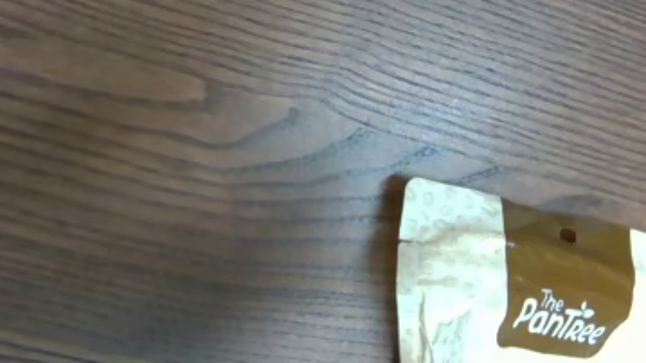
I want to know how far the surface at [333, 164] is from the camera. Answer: 25.5 cm
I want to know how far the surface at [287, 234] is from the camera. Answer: 25.5 cm
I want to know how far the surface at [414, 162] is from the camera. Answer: 25.9 cm
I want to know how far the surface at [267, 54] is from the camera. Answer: 24.8 cm
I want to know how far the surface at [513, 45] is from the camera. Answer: 25.9 cm
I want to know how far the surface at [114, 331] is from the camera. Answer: 25.0 cm
